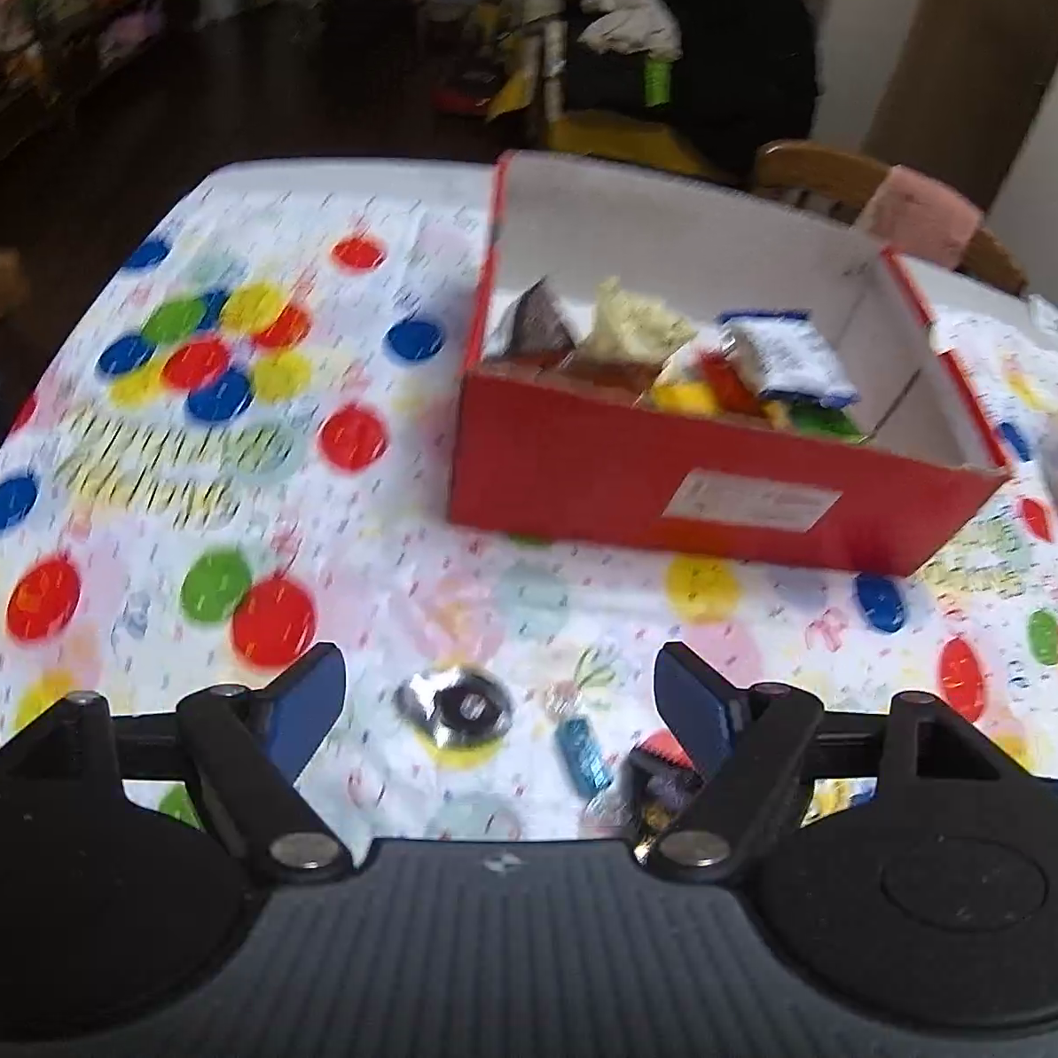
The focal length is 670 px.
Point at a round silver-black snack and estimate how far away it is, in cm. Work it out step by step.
Pixel: (457, 707)
Endpoints: (401, 716), (510, 700)
Apparent span = sqrt((510 - 401)**2 + (716 - 700)**2) = 110 px
Actual span ~ 4.8 cm
Depth = focal length * actual span / apparent span = 670 * 4.8 / 110 = 29.2 cm
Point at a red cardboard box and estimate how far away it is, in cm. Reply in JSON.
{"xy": [720, 483], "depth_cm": 28.5}
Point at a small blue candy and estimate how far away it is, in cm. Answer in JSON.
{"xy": [581, 751], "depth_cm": 26.6}
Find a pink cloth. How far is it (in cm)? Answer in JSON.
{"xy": [914, 208], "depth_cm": 73.5}
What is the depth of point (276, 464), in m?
0.344
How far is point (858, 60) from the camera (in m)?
1.580
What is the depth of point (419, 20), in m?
2.653
